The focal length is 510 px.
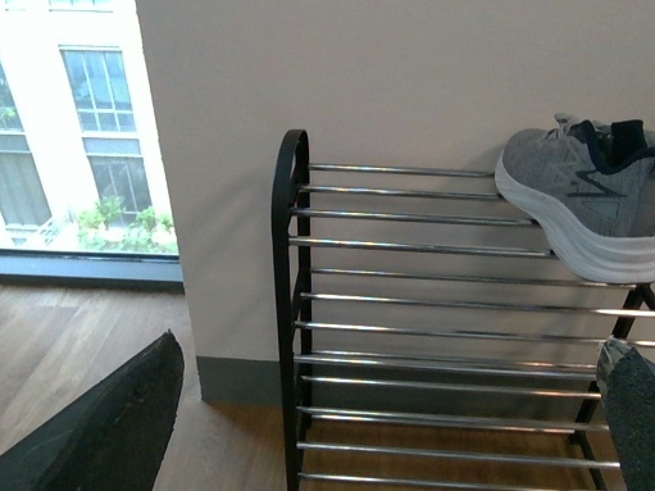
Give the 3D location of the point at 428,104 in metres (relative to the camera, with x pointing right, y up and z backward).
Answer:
(0.111, 0.154, -0.557)

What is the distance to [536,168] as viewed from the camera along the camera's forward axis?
472mm

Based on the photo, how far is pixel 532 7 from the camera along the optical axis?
502mm

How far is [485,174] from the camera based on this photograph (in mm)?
580

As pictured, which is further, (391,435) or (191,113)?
(391,435)

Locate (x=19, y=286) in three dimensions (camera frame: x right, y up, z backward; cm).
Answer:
(-69.1, -9.2, -115.7)

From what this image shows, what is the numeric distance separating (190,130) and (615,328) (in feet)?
2.076

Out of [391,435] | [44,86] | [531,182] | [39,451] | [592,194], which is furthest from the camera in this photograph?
[44,86]

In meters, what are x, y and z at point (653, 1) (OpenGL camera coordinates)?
(0.322, 0.241, -0.492)

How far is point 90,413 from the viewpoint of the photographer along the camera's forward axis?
76mm

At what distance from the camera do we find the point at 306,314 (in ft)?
2.422

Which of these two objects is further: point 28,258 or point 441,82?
point 28,258

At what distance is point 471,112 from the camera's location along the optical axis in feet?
1.829

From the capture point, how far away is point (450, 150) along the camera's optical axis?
0.580 metres

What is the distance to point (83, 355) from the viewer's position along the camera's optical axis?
996mm

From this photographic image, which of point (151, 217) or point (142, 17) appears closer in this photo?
point (142, 17)

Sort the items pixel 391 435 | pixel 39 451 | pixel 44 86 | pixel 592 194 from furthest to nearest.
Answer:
pixel 44 86
pixel 391 435
pixel 592 194
pixel 39 451

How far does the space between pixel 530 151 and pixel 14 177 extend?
1.114 metres

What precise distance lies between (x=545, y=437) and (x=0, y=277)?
1179 mm

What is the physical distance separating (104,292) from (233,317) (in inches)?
20.52

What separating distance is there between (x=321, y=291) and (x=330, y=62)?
31.2 cm

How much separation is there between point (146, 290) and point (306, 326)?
626 mm

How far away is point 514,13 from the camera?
50.6cm
